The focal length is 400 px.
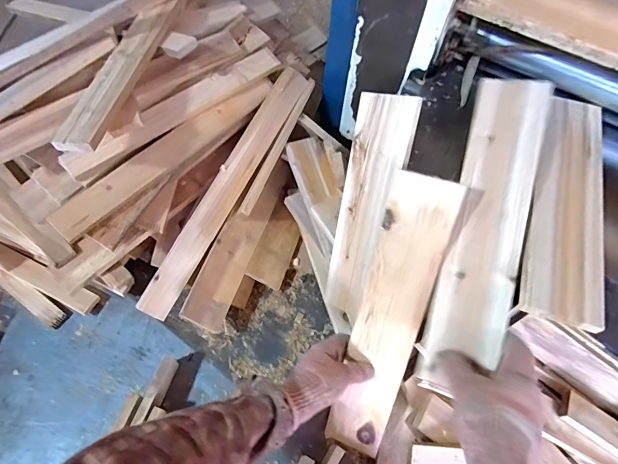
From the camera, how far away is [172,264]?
2.061ft

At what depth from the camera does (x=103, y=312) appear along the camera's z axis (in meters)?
0.678

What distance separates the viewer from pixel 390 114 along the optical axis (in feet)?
1.716

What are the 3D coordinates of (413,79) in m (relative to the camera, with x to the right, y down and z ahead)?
(0.154, -0.227, 0.637)

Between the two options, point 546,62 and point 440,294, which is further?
point 546,62

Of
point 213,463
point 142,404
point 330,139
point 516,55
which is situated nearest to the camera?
point 213,463

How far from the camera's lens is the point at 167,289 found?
24.64 inches

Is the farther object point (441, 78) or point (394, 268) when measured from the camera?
point (441, 78)

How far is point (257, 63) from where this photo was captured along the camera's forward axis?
28.59 inches

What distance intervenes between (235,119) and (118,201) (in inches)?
9.74

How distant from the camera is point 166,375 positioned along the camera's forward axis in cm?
57.8

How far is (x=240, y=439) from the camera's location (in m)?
0.398

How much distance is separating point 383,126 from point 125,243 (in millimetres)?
439

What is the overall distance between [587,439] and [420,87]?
20.74 inches

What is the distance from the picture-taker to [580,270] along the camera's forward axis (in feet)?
1.512

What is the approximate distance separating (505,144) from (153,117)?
1.678 feet

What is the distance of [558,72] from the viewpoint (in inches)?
23.44

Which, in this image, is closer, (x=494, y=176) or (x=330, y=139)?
(x=494, y=176)

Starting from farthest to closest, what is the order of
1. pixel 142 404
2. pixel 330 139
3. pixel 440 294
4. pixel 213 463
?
1. pixel 330 139
2. pixel 142 404
3. pixel 440 294
4. pixel 213 463

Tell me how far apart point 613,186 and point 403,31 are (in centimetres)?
34.3

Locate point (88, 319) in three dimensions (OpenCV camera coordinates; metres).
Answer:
(-0.391, 0.157, 0.668)

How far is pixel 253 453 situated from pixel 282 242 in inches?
15.10

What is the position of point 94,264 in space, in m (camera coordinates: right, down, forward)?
(-0.353, 0.055, 0.626)
